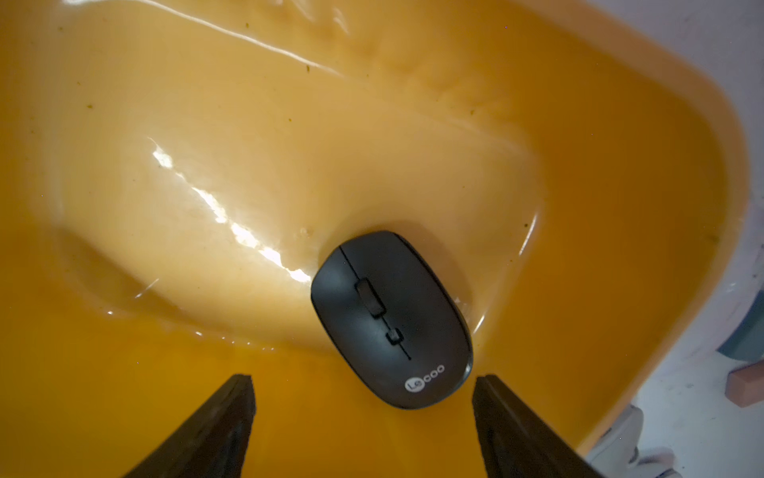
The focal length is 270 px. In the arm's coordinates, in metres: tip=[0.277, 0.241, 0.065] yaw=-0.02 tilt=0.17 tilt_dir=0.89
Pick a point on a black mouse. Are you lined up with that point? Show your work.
Black mouse: at (386, 309)
Where the gripper would land: (368, 327)
Offset right in the picture ≈ 0.008 m
Offset up in the picture ≈ 0.009 m
Picture right, in the arm's axes = (cos(yaw), sin(yaw)) = (cos(-0.02), sin(-0.02)) = (1.000, -0.020)
Picture up, in the arm's axes = (-sin(yaw), cos(yaw)) = (0.020, 1.000)
Move = offset right · picture right + offset up · picture up = 0.008 · (1.000, -0.020) + 0.009 · (0.020, 1.000) = (0.008, 0.009) m
New position = tip + move = (0.277, 0.241) + (0.008, 0.009) = (0.285, 0.250) m
Distance to move = √(0.008² + 0.009²) = 0.012 m
Lined up (within 0.02 m)? 0.012 < 0.02, so yes
